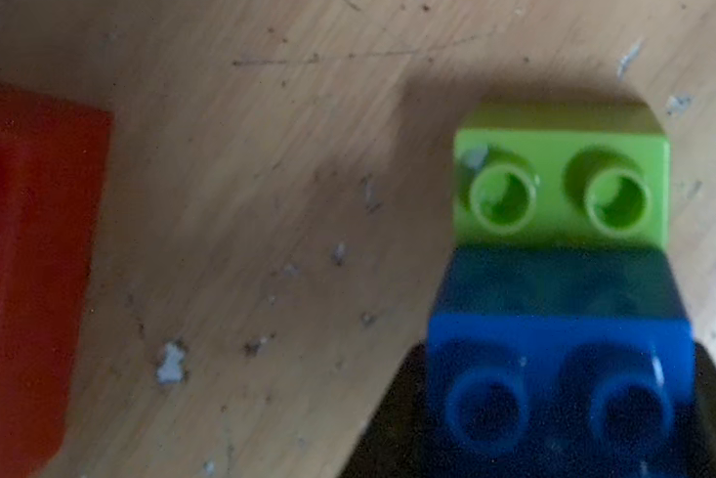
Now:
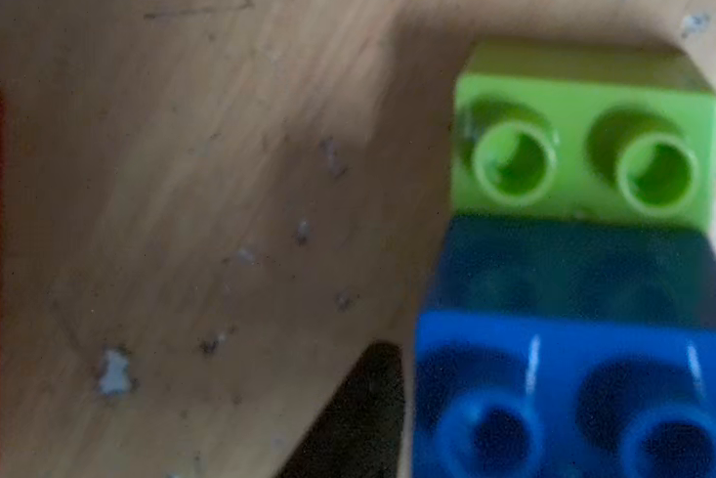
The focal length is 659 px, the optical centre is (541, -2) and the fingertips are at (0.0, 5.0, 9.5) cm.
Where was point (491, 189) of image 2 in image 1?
[485, 221]
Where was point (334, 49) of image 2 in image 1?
[380, 101]
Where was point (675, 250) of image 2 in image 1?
[638, 267]
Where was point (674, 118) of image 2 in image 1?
[633, 157]
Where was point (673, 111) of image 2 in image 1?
[632, 151]
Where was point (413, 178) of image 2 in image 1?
[434, 217]
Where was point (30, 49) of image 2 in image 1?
[139, 83]
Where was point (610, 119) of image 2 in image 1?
[581, 159]
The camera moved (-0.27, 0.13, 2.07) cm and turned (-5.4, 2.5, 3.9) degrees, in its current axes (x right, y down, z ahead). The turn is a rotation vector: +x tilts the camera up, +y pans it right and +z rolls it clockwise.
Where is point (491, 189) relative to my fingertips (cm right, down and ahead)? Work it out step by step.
In image 1: (485, 221)
Lens distortion: small, but non-square pixels can throw off triangulation
Estimated depth: about 7.6 cm
Right of the camera = (x - centre x) * depth / focal length = (491 - 541) * 7.6 / 659 = -0.6 cm
Down from the camera = (y - centre y) * depth / focal length = (189 - (-2)) * 7.6 / 659 = 2.2 cm
Offset = (right, down, depth) - fingertips = (-0.6, 2.2, 7.6) - (0.0, 5.0, 9.5) = (-0.6, -2.8, -1.9) cm
Between the fingers? no
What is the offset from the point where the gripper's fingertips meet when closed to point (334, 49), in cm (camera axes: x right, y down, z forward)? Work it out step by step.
In image 1: (380, 101)
Lens distortion: small
Corrected for the turn = (380, 101) rotated by (5.4, -2.5, -3.9) degrees = (356, 51)
Parallax in x = 356 - 334 = 22 px
Pixels from centre = 356 - 541 = -185 px
Depth = (focal length * move right - pixels from centre * move ahead) / parallax = (659 * (-0.27) - (-185) * 2.07) / 22 = (-177.93 - (-382.95)) / 22 = 205.02 / 22 = 9.3 cm
Right of the camera = (x - centre x) * depth / focal length = (334 - 541) * 9.3 / 659 = -2.9 cm
Down from the camera = (y - centre y) * depth / focal length = (49 - (-2)) * 9.3 / 659 = 0.7 cm
Offset = (right, down, depth) - fingertips = (-2.9, 0.7, 9.3) - (0.0, 5.0, 9.5) = (-2.9, -4.3, -0.2) cm
Between the fingers? no
